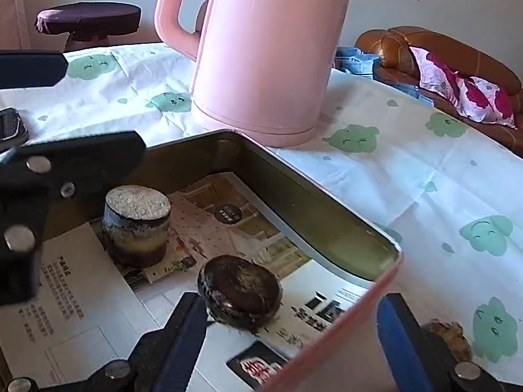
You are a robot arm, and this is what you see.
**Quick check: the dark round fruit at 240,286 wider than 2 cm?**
yes

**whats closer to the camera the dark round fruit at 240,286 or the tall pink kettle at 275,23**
the dark round fruit

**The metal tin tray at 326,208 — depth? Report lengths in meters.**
0.213 m

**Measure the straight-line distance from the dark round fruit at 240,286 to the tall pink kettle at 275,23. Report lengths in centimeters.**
22.3 cm

